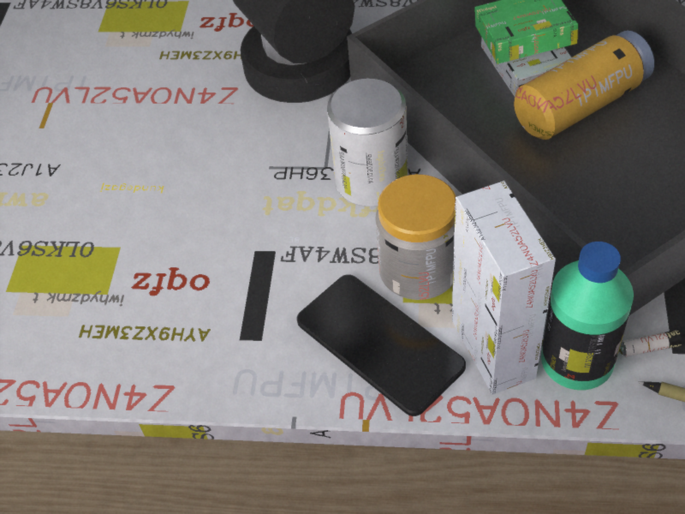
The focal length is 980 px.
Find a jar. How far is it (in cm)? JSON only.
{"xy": [416, 236], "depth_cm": 83.5}
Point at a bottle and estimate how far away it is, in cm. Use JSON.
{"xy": [586, 319], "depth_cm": 76.0}
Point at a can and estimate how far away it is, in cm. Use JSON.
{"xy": [367, 139], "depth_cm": 90.3}
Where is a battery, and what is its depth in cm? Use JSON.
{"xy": [651, 343], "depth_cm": 84.8}
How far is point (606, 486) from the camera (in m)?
1.59
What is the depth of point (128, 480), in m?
1.66
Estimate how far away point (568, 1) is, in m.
1.15
